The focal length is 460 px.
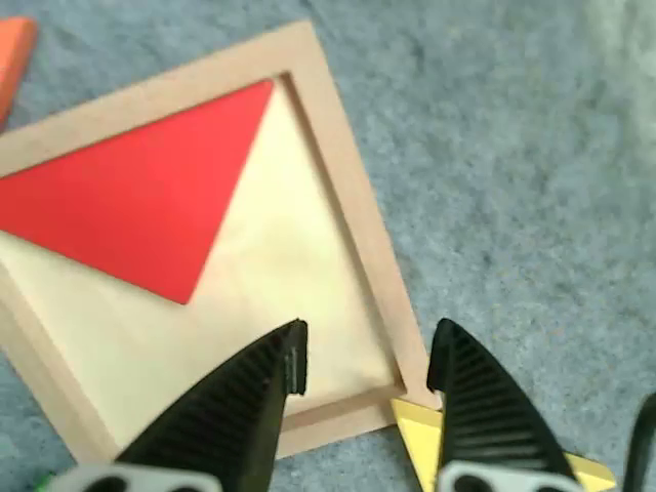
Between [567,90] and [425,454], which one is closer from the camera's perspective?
[567,90]

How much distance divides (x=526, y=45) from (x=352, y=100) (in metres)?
0.050

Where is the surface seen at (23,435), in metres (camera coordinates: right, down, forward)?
(-0.110, 0.065, 0.160)

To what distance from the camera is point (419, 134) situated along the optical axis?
0.439 feet

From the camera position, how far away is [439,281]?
14.9cm

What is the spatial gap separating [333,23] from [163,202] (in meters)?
0.067

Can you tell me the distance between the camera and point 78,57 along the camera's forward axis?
0.405 feet

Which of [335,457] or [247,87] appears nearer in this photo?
[247,87]

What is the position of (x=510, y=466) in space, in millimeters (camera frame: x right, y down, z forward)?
(28, 37, 77)

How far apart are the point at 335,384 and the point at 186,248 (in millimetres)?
68

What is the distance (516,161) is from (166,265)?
0.107 metres

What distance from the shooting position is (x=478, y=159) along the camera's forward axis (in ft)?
0.450

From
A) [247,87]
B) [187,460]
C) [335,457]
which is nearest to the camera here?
[187,460]

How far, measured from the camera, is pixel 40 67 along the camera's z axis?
12.4 cm

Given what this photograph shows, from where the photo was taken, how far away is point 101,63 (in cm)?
12.4

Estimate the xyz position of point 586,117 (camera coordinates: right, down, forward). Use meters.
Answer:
(0.072, -0.038, 0.135)

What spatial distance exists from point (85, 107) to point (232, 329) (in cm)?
7.6

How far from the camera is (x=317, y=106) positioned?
121mm

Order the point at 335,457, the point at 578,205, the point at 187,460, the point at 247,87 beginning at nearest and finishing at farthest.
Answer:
the point at 187,460 → the point at 247,87 → the point at 578,205 → the point at 335,457

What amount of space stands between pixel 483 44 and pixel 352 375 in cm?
10.9

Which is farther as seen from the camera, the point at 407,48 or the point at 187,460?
the point at 407,48

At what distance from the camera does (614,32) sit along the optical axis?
0.419ft

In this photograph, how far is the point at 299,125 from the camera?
0.422 ft
